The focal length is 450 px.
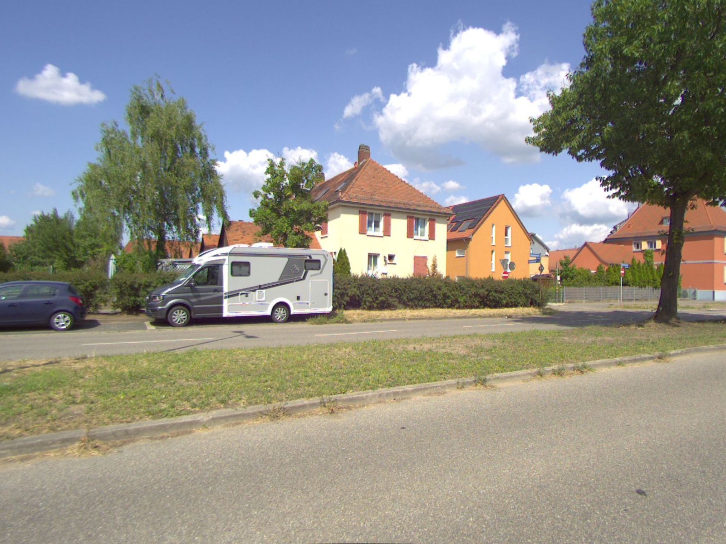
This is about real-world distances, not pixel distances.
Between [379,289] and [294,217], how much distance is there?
17.5ft

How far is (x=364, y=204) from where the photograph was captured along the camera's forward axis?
29.9 metres

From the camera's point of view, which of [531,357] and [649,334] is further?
[649,334]

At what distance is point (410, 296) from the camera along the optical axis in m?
22.8

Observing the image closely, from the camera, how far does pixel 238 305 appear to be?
646 inches

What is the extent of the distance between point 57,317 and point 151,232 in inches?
588

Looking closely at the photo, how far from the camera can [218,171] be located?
29743 millimetres

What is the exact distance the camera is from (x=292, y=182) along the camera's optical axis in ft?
68.2

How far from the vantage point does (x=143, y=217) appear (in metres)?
25.1

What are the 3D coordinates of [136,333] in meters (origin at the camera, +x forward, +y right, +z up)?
(12.04, -6.10, -1.61)

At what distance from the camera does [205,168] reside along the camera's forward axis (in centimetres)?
3168

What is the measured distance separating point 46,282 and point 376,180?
22.2 meters

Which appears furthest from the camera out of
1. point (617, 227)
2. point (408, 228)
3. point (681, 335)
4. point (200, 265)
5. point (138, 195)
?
point (617, 227)

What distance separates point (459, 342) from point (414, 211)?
77.1ft

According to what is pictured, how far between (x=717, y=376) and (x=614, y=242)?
48.0 m

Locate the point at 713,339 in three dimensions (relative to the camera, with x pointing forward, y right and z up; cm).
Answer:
(1007, 790, -148)

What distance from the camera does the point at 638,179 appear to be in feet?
46.3

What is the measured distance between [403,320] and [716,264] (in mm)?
41213

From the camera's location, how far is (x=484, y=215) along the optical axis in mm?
49741

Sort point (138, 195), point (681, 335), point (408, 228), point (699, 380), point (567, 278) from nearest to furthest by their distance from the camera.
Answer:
1. point (699, 380)
2. point (681, 335)
3. point (138, 195)
4. point (408, 228)
5. point (567, 278)

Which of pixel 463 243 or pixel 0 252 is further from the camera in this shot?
pixel 463 243

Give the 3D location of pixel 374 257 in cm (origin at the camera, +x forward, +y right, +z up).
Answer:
(3085, 75, 95)

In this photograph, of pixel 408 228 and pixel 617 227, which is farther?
pixel 617 227
